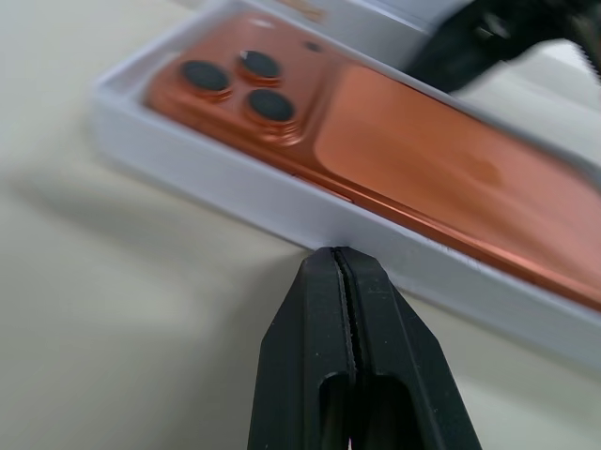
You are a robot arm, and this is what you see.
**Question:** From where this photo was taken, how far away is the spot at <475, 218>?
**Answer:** Approximately 3.8 inches

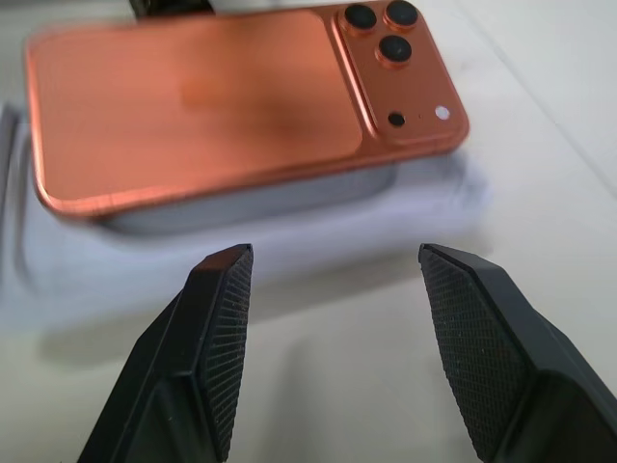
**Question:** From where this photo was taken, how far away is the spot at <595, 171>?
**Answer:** Approximately 9.0 inches

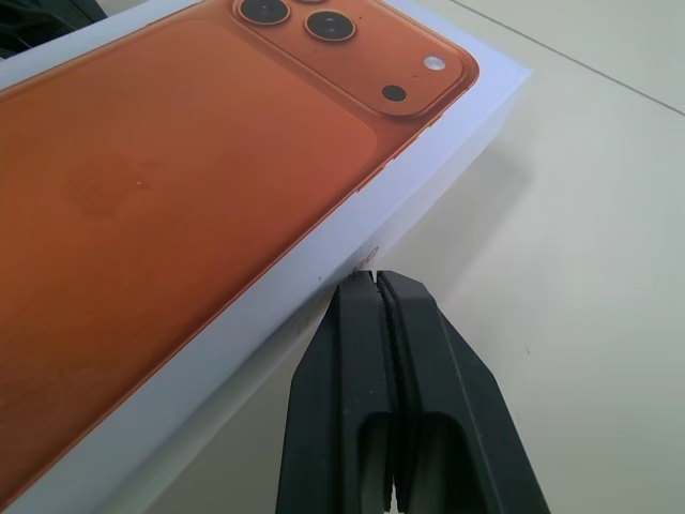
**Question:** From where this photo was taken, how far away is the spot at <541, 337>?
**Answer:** Approximately 5.3 inches

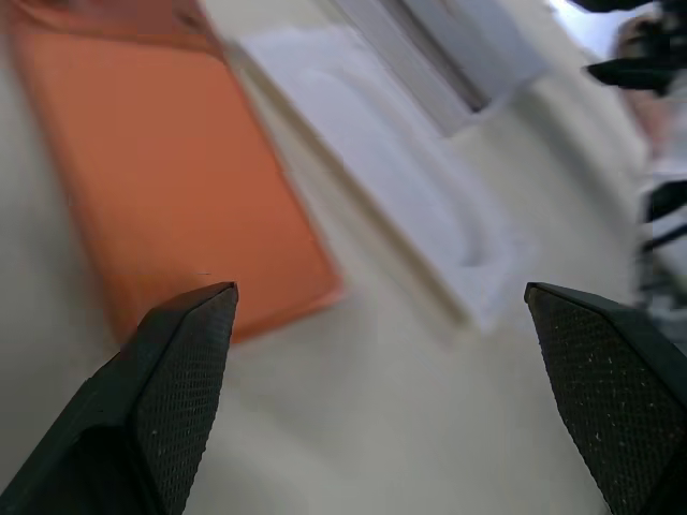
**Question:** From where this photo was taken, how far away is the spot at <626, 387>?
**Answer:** Approximately 2.6 inches

